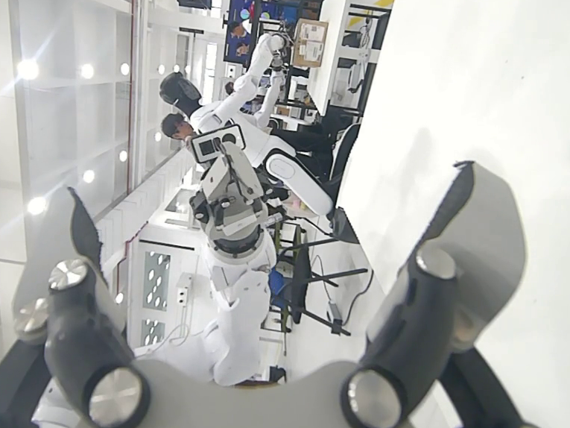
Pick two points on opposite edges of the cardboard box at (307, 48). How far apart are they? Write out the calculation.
Physical span ≈ 23.9 cm
Edges: (305, 67), (312, 20)
Span in the image = √((312 − 305)² + (67 − 20)²) = 48 px
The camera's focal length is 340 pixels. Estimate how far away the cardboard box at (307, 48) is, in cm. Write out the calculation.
Distance from the camera = focal length × physical span ÷ span in the image = 340 × 23.9 ÷ 48 = 169.3 cm
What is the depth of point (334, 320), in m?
2.732
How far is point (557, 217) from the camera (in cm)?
20.6
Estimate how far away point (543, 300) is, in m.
0.206
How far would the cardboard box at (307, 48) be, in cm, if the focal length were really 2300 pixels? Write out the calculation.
Distance from the camera = focal length × physical span ÷ span in the image = 2300 × 23.9 ÷ 48 = 1145.2 cm
